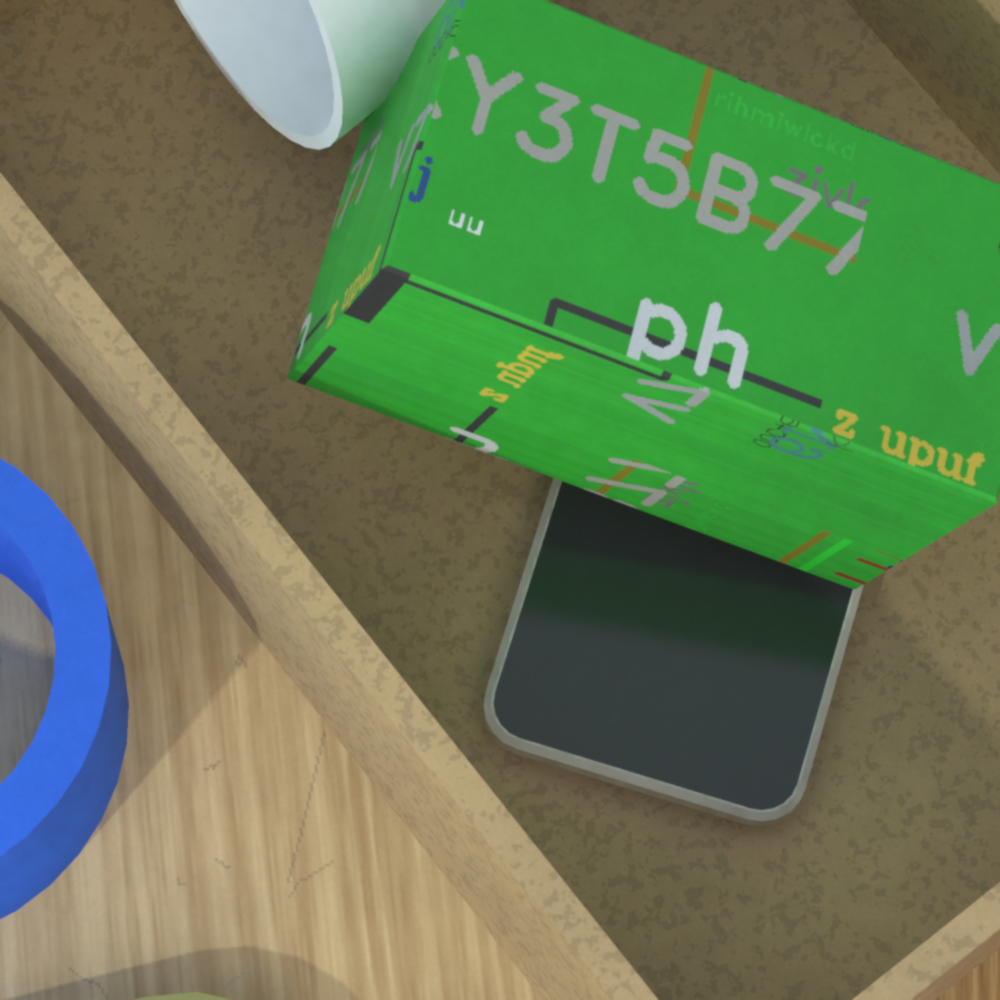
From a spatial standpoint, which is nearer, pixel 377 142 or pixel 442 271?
pixel 442 271

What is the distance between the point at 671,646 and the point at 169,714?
4.19 inches

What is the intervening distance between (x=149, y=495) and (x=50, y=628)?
3.5 centimetres

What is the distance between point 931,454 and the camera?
661mm

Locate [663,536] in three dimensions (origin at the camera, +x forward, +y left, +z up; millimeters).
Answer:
(731, -35, -8)

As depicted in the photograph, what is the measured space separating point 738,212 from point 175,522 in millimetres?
145

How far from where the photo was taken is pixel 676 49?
774mm

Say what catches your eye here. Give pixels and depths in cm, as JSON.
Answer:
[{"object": "box", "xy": [667, 291], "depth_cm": 65.2}]

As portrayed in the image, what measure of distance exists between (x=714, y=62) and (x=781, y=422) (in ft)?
0.477

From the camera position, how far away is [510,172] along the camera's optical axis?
25.54 inches

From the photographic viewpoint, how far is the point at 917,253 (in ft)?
2.206

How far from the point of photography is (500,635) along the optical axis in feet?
2.400

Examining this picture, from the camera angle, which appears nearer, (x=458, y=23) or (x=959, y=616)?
(x=458, y=23)

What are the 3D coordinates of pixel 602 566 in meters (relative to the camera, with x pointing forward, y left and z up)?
(0.728, -0.022, -0.014)

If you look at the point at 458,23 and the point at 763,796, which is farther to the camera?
the point at 763,796

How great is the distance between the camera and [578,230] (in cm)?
65.0

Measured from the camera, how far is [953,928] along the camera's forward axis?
0.642 metres

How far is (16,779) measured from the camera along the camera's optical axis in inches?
26.50
